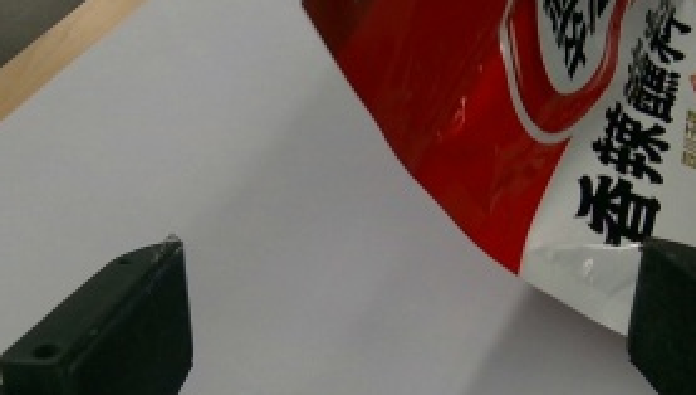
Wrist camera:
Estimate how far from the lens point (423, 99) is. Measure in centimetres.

Approximately 13.0 cm.

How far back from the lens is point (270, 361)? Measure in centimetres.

Approximately 22.2 cm.

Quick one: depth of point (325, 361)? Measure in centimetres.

Approximately 21.7 cm.

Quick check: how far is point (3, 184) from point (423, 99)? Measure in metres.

Approximately 0.285 m.

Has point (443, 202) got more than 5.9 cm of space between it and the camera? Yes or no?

Yes.

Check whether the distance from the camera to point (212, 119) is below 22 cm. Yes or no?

No.

